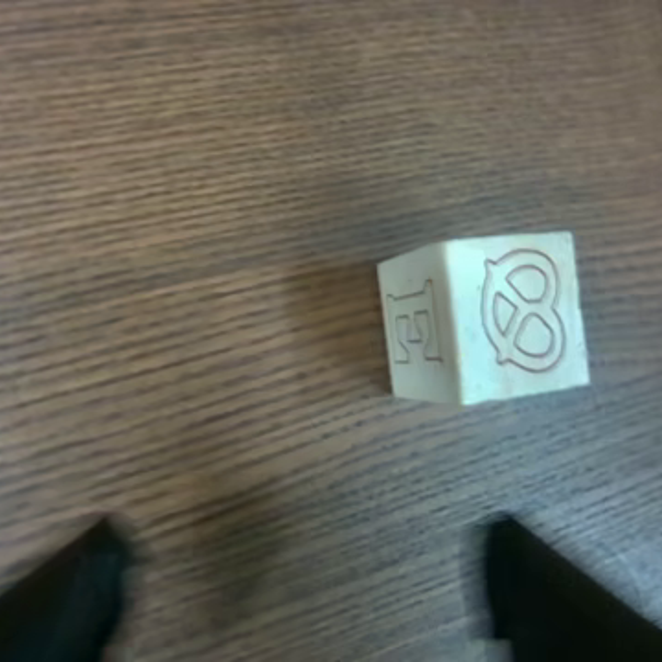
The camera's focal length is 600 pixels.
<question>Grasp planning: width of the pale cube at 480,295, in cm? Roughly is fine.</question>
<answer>4 centimetres</answer>
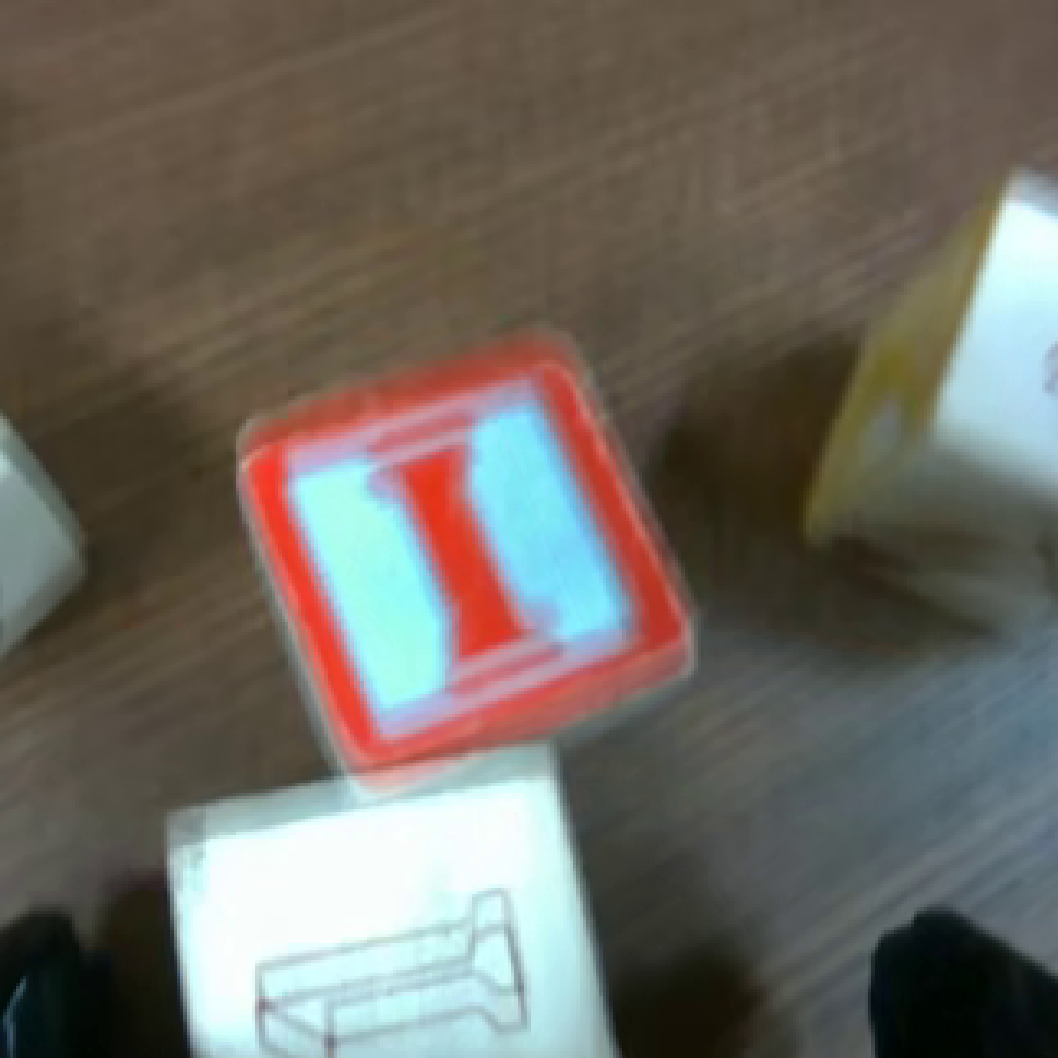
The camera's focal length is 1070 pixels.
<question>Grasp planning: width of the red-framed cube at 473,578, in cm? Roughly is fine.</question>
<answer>3 centimetres</answer>
